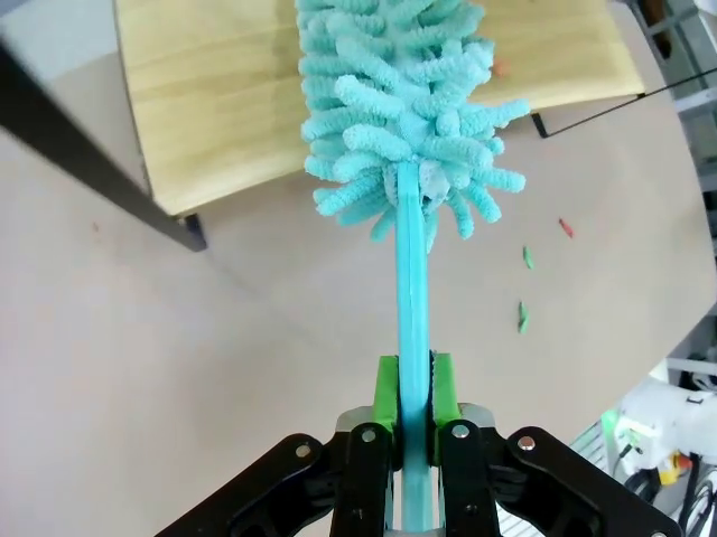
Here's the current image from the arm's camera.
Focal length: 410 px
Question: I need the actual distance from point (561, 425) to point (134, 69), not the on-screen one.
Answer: 54.6 cm

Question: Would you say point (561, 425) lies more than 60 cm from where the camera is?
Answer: no

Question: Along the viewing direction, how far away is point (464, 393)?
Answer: 40.2 cm

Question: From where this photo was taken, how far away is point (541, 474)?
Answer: 8.2 cm

